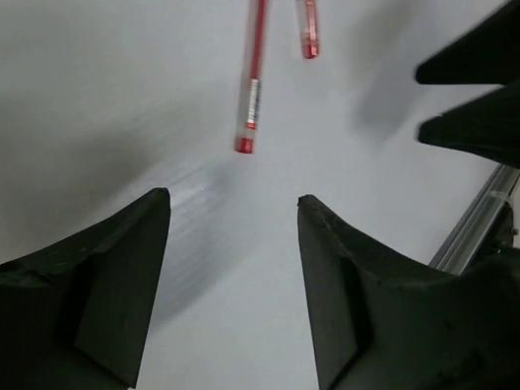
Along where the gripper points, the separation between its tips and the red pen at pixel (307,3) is 12.9 centimeters.
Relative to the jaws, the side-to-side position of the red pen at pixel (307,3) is 4.0 centimeters right.
